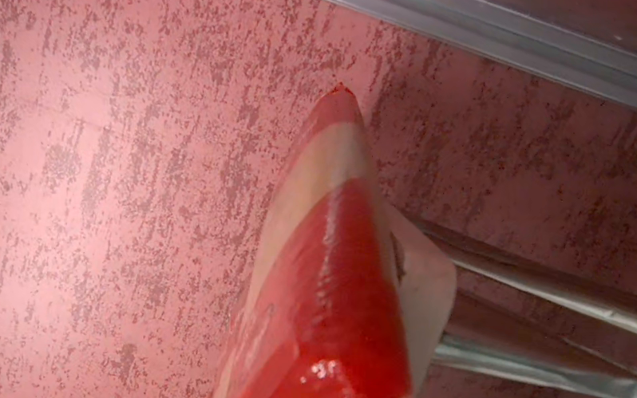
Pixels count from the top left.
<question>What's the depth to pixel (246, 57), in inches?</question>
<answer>About 17.3 inches.</answer>
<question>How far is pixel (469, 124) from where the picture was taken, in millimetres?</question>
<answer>Depth: 461 millimetres.</answer>
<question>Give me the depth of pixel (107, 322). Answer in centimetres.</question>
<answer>The depth is 48.7 centimetres.</answer>
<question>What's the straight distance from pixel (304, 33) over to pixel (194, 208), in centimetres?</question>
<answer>16.6 centimetres</answer>
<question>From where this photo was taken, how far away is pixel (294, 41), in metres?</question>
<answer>Maybe 0.439 metres.</answer>
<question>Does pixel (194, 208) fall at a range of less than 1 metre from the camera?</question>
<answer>Yes</answer>
